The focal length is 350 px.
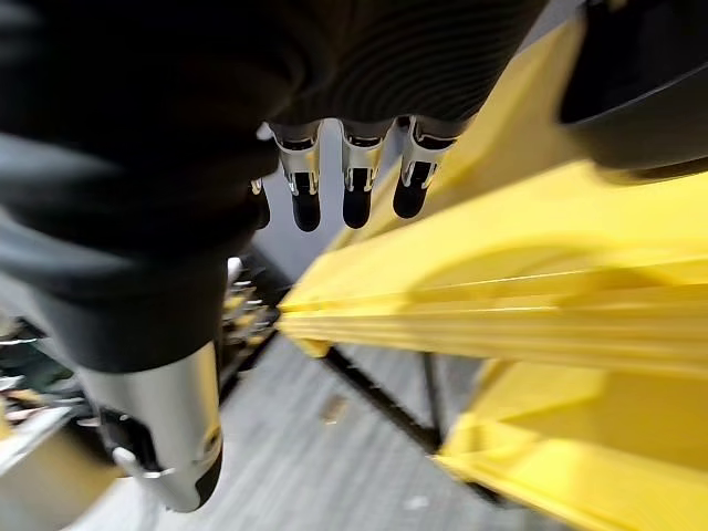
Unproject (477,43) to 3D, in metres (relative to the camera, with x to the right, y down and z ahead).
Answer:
(0.027, -0.046, 0.068)

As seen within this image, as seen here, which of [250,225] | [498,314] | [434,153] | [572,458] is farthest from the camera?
[572,458]

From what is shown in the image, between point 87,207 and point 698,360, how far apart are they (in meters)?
0.202

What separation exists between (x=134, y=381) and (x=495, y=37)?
95 millimetres

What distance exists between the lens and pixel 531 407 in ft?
1.778

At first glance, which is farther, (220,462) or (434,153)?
(434,153)

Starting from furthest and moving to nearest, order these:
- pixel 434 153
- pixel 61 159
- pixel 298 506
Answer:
1. pixel 298 506
2. pixel 434 153
3. pixel 61 159

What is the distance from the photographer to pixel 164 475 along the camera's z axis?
80 millimetres

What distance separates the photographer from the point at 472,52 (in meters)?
0.070

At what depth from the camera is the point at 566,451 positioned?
46.6 cm

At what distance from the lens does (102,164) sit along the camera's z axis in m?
0.045

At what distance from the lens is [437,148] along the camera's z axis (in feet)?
0.434

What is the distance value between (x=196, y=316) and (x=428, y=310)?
7.74 inches

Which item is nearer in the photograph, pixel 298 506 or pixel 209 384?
pixel 209 384

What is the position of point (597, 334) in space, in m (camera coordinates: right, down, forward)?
(0.121, 0.024, 0.163)

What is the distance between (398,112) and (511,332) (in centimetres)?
15.5

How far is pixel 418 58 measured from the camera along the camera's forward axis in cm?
6.9

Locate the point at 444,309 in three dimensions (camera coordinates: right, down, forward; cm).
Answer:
(7.0, 1.8, 23.0)

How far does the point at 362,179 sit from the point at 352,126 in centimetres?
3.5

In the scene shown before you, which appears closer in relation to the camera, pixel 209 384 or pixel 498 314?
pixel 209 384

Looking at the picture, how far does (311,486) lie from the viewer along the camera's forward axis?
1.209 metres

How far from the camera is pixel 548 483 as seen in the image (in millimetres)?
455

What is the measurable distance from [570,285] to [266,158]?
17.1 cm
